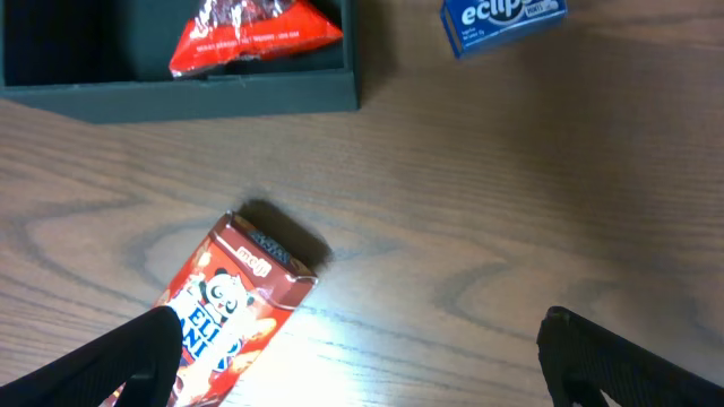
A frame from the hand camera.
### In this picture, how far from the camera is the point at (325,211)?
272 millimeters

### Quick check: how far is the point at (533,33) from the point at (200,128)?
257 millimeters

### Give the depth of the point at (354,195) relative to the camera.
271 millimeters

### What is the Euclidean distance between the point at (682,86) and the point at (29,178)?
494 millimeters

